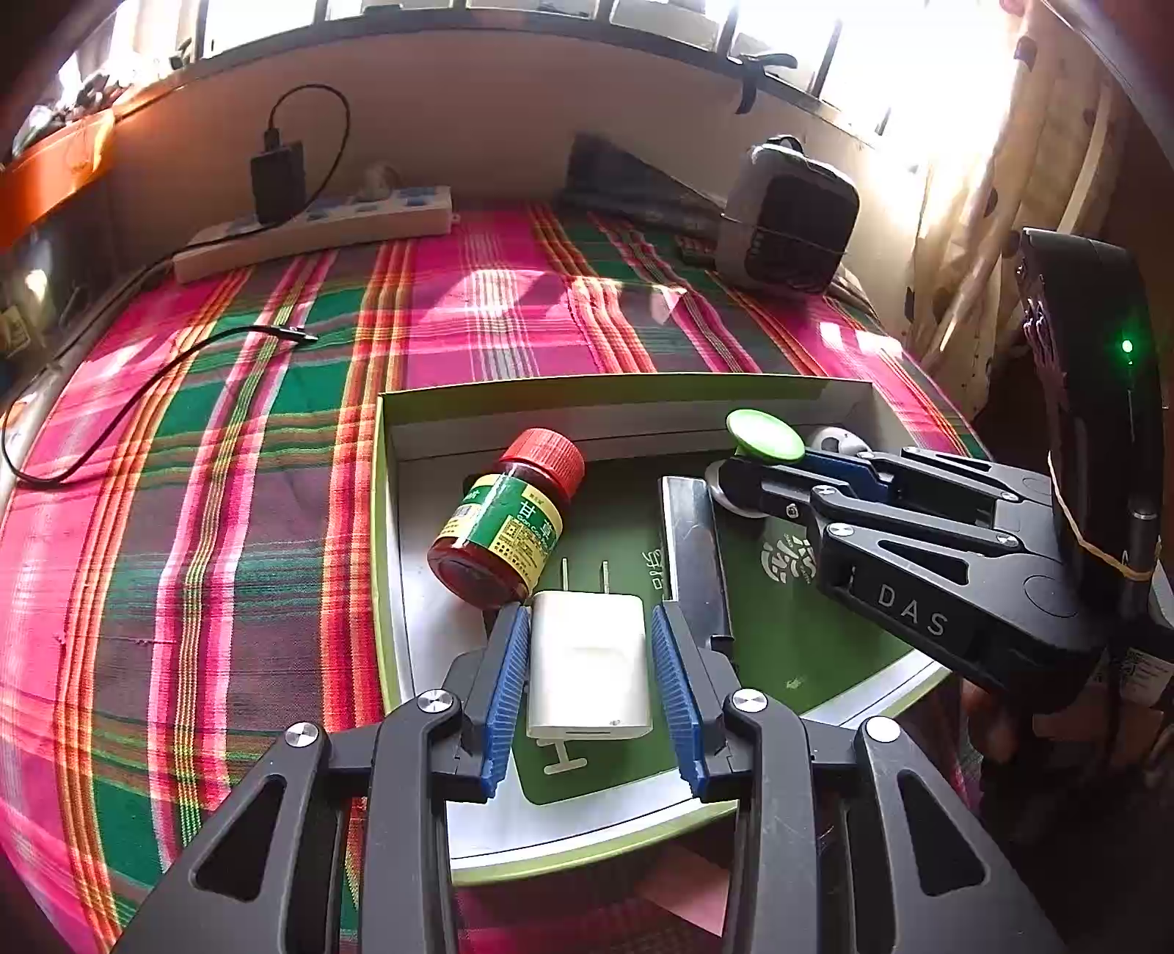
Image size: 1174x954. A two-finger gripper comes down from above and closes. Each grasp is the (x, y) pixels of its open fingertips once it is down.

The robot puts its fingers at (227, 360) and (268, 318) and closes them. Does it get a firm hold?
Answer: No

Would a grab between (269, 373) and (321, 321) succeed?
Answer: No

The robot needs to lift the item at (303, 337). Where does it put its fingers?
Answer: [[254, 363], [306, 313]]

